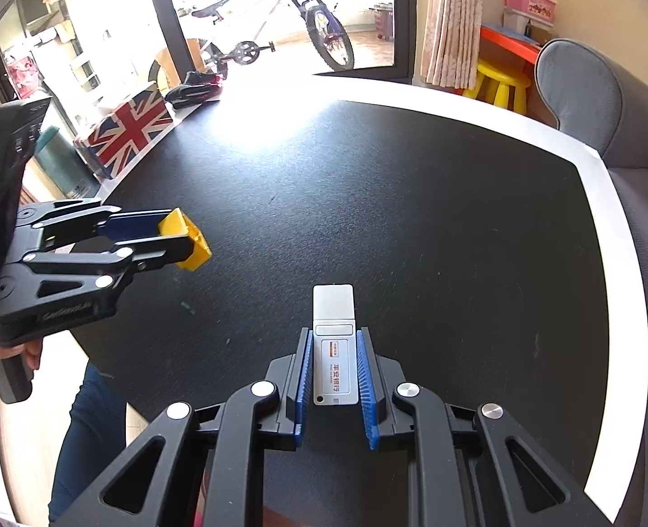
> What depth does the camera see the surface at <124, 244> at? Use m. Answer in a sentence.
Looking through the camera, the surface at <124, 244> is about 0.13 m away.
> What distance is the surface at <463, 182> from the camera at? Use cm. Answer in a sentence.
From the viewpoint of this photo, the surface at <463, 182> is 25 cm away.
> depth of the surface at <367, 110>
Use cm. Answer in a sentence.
From where the picture was taken, the surface at <367, 110> is about 34 cm away.
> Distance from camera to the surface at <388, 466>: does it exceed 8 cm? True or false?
true
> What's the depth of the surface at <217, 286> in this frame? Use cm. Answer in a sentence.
From where the picture was taken, the surface at <217, 286> is about 22 cm away.
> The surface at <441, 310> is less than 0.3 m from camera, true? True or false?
true
